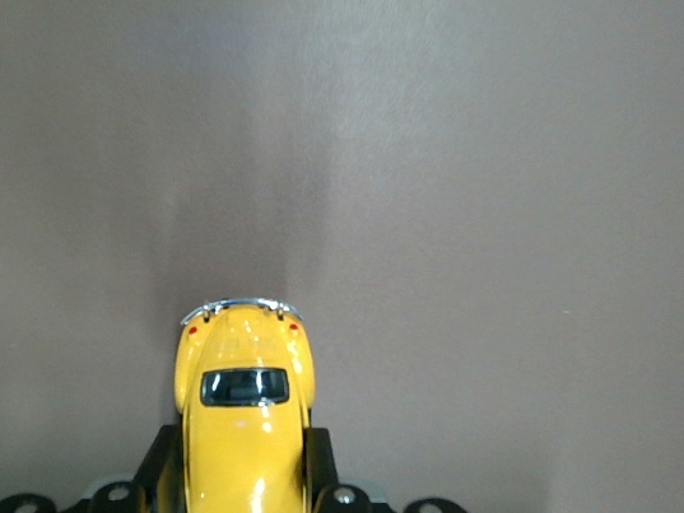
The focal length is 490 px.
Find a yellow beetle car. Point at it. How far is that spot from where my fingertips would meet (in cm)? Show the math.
Where the fingertips would meet: pixel (246, 456), depth ≈ 16.4 cm
Yellow beetle car: pixel (243, 367), depth ≈ 15.0 cm
Ahead = object depth - fingertip depth = 15.0 - 16.4 = -1.4 cm
Right of the fingertips ≈ 0.0 cm
Down from the fingertips ≈ -3.2 cm
Total distance = sqrt(ahead^2 + right^2 + down^2) = sqrt((-1.4)^2 + 0.0^2 + (-3.2)^2) = 3.5 cm
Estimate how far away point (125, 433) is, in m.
0.210
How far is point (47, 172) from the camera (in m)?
0.197
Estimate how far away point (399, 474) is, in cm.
22.0
